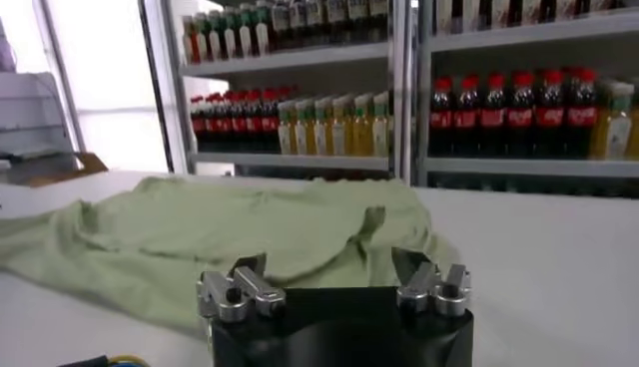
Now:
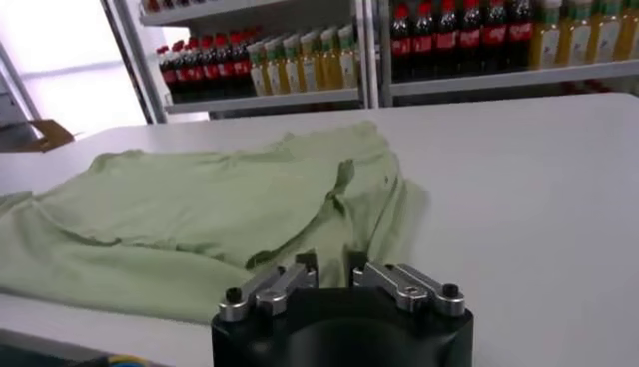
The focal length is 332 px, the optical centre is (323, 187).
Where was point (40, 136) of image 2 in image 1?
[80, 167]
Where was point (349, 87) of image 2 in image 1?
[380, 156]
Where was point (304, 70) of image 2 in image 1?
[332, 133]
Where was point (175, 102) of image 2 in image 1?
[200, 150]
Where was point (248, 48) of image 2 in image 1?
[279, 105]
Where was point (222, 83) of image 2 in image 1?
[248, 137]
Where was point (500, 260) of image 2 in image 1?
out of view
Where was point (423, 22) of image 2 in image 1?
[467, 96]
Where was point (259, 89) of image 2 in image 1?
[284, 147]
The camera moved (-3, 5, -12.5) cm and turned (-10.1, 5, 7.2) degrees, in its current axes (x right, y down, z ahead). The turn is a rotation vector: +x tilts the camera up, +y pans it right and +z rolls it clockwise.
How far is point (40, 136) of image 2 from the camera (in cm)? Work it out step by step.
Same point in image 1: (80, 167)
Lens distortion: small
With the camera's turn undone = (80, 167) rotated by (10.1, -5, -7.2) degrees = (22, 139)
Shift in x = 22 − 40 = -18 px
Pixels from centre = 22 − 323 = -301 px
Depth = (focal length × move right − pixels from centre × move ahead) ÷ shift = (332 × (-3) − (-301) × (-12.5)) ÷ (-18) = (-996 − 3762.5) ÷ (-18) = -4758.5 ÷ (-18) = 264.4 cm
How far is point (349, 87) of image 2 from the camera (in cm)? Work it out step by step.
Same point in image 1: (380, 156)
Lens distortion: small
With the camera's turn undone = (380, 156) rotated by (10.1, -5, -7.2) degrees = (344, 91)
Shift in x = 344 − 349 = -5 px, too small to triangulate
Depth by eye ≈ 119.8 cm
